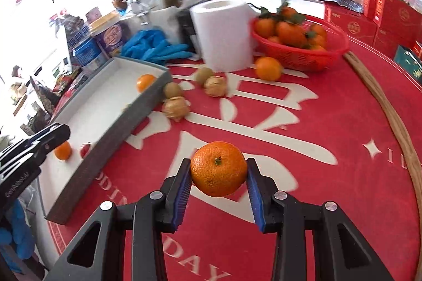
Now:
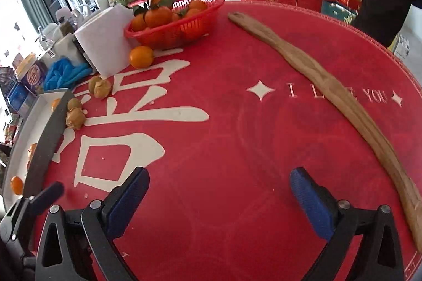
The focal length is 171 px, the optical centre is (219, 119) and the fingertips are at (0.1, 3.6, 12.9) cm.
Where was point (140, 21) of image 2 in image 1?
[267, 28]
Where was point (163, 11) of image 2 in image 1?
[300, 31]
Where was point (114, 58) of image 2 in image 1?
[232, 55]
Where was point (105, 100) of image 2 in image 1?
[218, 100]
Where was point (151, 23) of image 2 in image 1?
[284, 37]
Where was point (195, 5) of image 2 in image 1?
[320, 31]
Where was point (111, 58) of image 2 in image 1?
[230, 54]
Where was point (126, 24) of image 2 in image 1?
[251, 24]
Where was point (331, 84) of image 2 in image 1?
[414, 159]
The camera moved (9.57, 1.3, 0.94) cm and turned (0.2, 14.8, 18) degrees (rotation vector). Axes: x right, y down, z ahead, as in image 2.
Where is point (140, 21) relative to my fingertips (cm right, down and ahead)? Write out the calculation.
Same point in image 1: (267, 28)
Lens distortion: too large to triangulate
Estimated depth ≈ 22.0 cm
Right of the camera ≈ -12.7 cm
Down from the camera ≈ -15.7 cm
From the fingertips = (right, down, depth) - fingertips = (-12.7, -15.7, 22.0) - (0.1, 3.6, 12.9) = (-12.8, -19.3, 9.1) cm
Would the fingertips close on that exact spot? no
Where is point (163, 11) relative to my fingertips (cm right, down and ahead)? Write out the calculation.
Same point in image 1: (300, 31)
Lens distortion: too large to triangulate
Estimated depth ≈ 20.0 cm
Right of the camera ≈ -7.9 cm
Down from the camera ≈ -15.5 cm
From the fingertips = (right, down, depth) - fingertips = (-7.9, -15.5, 20.0) - (0.1, 3.6, 12.9) = (-8.0, -19.1, 7.1) cm
Would the fingertips close on that exact spot? no
